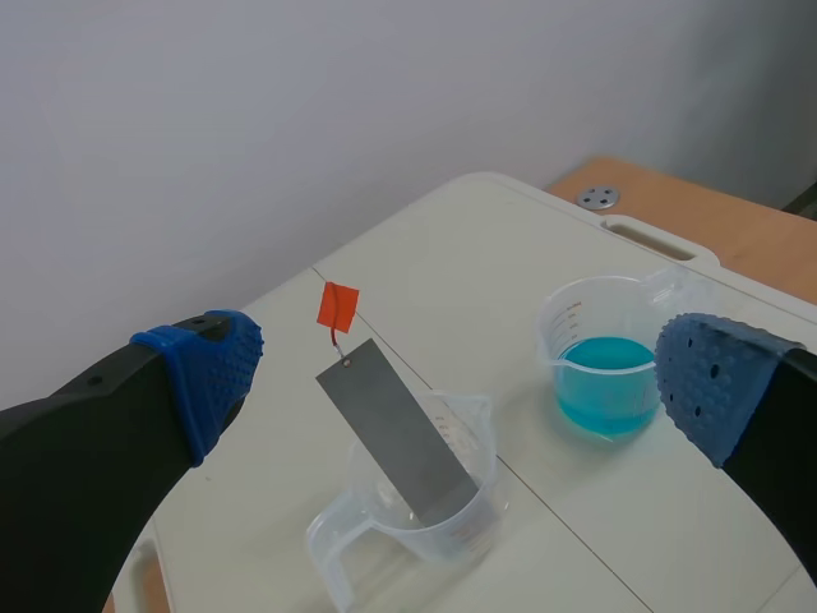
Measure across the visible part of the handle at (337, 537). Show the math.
Physical span ~ 5.8 cm
Edges: (325, 584), (350, 493)
Span in pixels = sqrt((350 - 325)**2 + (584 - 493)**2) = 94 px
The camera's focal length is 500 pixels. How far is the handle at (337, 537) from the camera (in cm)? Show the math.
Distance from the camera = focal length * physical span / span in pixels = 500 * 5.8 / 94 = 30.9 cm
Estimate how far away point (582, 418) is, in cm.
36.3
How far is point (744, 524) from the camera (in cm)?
30.2
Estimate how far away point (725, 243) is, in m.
0.783
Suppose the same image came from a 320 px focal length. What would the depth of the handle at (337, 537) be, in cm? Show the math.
Distance from the camera = focal length * physical span / span in pixels = 320 * 5.8 / 94 = 19.7 cm
